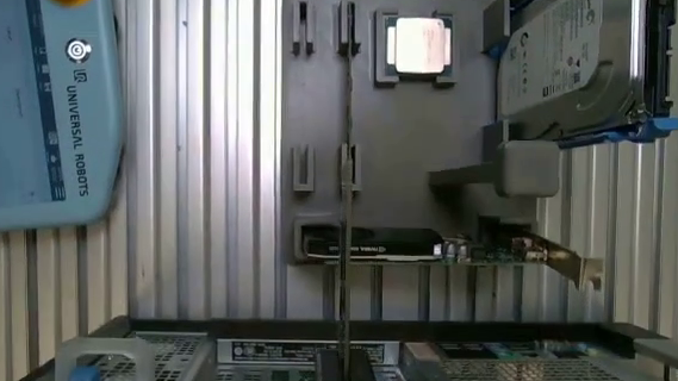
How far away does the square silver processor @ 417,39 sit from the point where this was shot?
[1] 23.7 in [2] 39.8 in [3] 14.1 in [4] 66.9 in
[3]
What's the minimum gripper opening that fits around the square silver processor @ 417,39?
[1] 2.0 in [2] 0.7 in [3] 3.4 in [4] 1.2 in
[1]
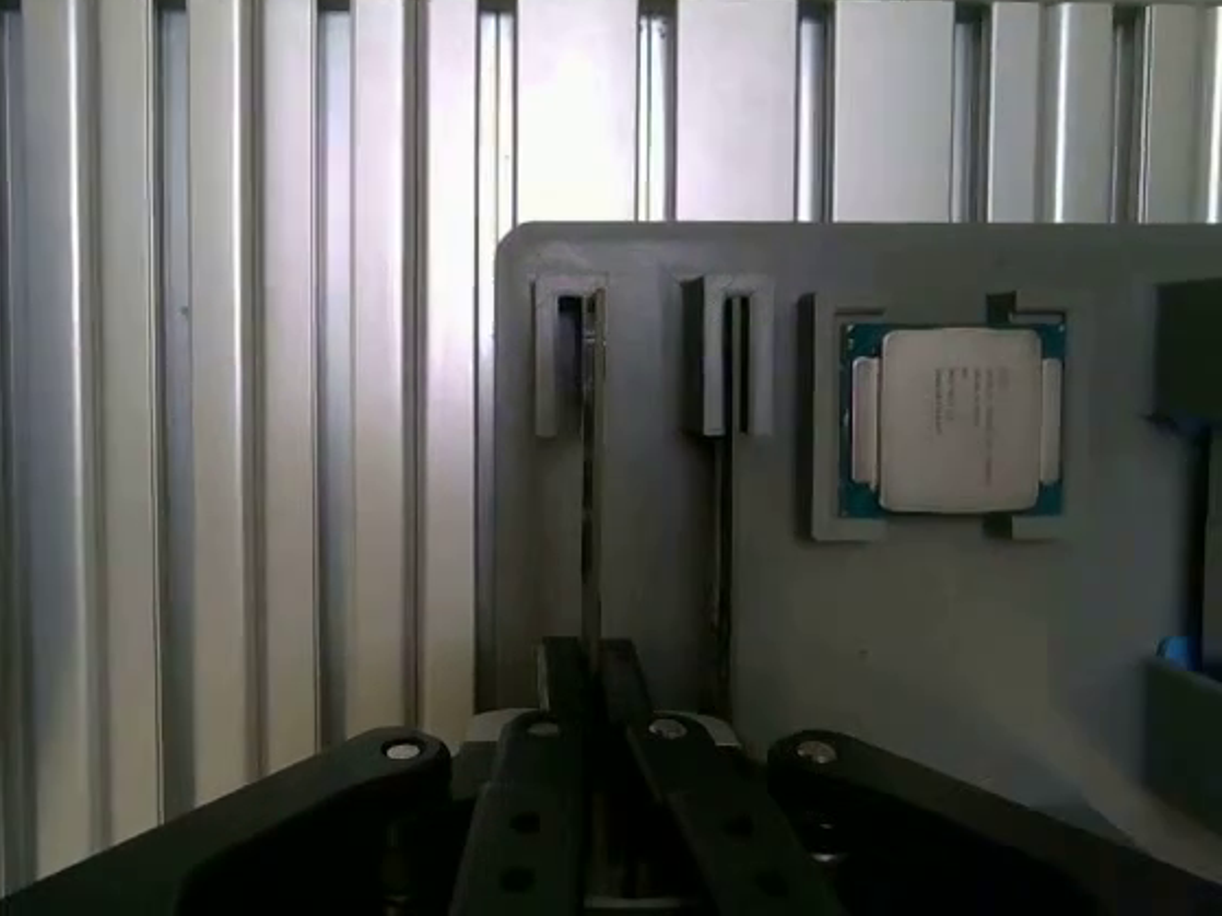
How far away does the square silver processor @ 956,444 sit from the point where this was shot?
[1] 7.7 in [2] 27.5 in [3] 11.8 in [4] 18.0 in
[1]
